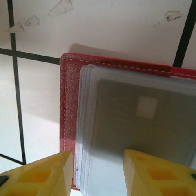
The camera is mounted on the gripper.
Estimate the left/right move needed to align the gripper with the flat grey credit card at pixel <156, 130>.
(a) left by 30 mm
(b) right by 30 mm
b
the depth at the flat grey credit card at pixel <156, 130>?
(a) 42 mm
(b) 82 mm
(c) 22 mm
b
